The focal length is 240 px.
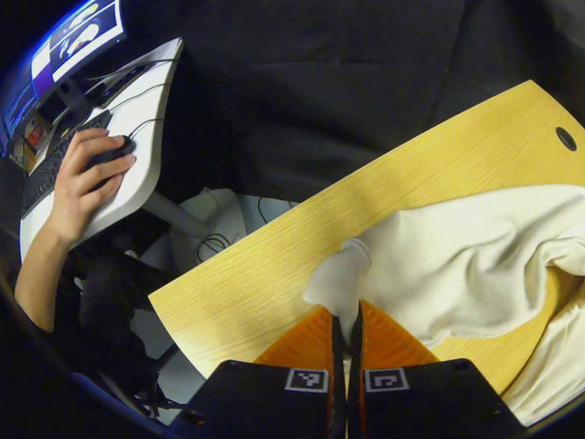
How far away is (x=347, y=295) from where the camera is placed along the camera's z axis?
135 millimetres

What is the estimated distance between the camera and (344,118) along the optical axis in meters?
0.671

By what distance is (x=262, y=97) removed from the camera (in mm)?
626

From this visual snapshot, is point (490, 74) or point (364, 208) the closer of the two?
point (364, 208)

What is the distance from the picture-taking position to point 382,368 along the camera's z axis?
7.1cm

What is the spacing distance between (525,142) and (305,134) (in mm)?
675

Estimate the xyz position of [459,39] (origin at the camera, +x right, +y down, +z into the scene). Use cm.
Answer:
(36.0, -50.1, 30.8)

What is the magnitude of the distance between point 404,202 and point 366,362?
0.154m

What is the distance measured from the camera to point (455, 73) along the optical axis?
0.406 m

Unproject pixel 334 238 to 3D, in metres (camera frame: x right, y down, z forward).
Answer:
(0.033, 0.017, 0.188)

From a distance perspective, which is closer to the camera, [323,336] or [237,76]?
[323,336]

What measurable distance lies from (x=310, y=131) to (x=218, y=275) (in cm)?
68.7

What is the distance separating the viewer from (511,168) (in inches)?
7.15

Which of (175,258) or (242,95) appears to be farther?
(175,258)

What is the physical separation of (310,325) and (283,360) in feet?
0.118

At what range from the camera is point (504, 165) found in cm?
18.5

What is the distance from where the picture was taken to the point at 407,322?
0.488 feet
